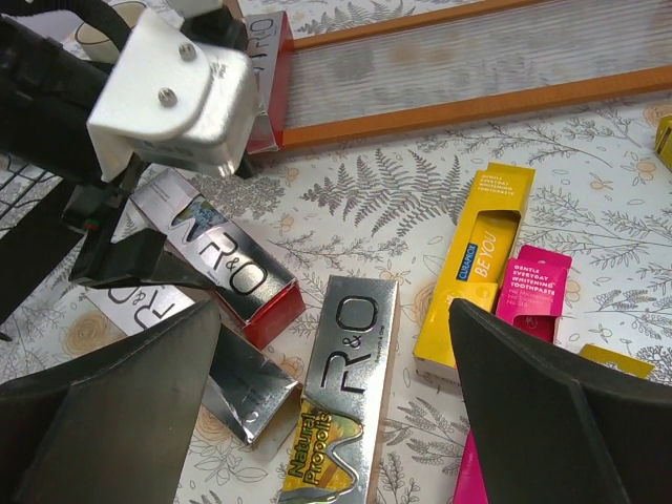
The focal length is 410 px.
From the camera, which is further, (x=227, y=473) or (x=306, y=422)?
(x=227, y=473)

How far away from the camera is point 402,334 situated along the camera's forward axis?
0.289 m

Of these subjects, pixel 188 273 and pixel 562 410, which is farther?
pixel 188 273

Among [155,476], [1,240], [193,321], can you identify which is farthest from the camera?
[1,240]

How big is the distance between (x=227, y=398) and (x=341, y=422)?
70mm

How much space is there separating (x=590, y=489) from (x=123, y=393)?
89 mm

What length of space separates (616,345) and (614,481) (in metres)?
0.235

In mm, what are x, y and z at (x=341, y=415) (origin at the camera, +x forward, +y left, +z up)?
(229, -3, -88)

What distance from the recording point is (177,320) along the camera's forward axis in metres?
0.119

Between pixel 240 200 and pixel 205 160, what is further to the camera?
pixel 240 200

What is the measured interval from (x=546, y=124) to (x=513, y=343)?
1.105 ft

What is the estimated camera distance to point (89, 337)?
1.115 ft

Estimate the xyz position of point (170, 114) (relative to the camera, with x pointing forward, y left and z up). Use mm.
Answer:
(135, 54, 47)

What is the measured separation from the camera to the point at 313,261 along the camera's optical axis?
0.337 meters

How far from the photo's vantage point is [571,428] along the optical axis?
0.072 metres

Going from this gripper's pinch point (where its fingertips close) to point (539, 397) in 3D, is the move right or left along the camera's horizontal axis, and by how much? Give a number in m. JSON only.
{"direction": "right", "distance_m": 0.043}

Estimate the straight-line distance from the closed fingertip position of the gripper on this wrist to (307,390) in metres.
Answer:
0.109

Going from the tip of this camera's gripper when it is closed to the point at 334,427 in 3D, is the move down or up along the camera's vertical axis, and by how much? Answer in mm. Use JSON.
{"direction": "down", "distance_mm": 75}

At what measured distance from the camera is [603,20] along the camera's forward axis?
16.87 inches

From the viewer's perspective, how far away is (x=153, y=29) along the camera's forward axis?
0.143 meters

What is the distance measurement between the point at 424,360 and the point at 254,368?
0.103m

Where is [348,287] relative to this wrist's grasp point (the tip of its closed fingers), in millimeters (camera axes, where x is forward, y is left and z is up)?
(121, -9, -1)

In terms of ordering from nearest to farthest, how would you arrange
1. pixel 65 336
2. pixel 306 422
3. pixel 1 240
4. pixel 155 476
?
1. pixel 155 476
2. pixel 306 422
3. pixel 1 240
4. pixel 65 336

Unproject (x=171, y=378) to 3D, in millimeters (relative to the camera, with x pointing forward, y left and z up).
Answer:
(108, 43, -32)

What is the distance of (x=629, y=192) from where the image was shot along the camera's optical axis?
1.030ft

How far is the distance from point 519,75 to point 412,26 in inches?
5.91

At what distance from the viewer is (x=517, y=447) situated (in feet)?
0.308
